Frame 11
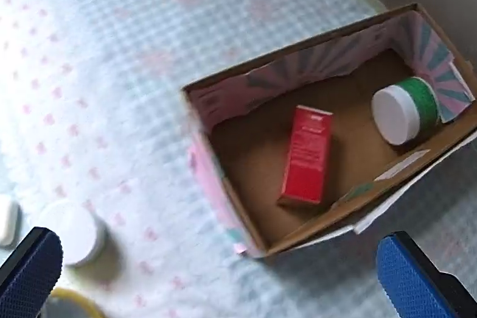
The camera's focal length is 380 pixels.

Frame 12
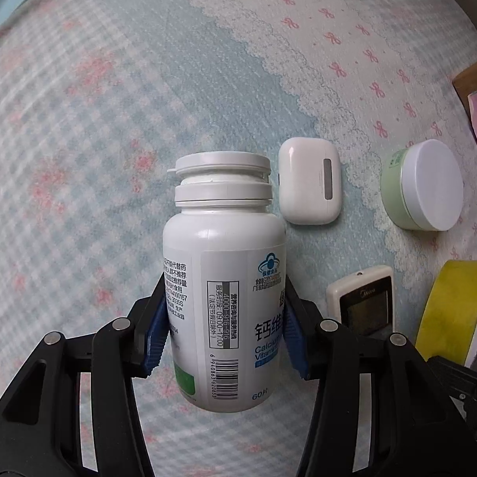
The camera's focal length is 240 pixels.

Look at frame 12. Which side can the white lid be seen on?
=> Right
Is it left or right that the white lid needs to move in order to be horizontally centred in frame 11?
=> Right
